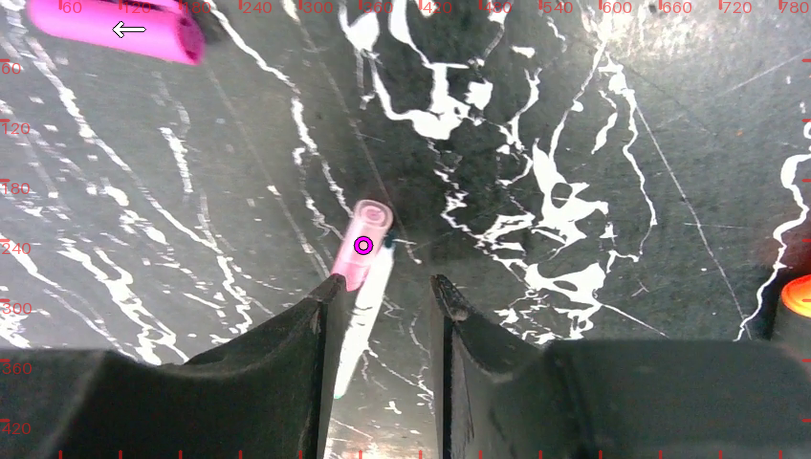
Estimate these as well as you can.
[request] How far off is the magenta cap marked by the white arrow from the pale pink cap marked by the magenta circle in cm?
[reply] 9.1 cm
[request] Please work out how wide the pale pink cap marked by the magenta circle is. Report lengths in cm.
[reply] 1.3 cm
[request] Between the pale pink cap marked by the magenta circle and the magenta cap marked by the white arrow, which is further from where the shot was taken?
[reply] the pale pink cap
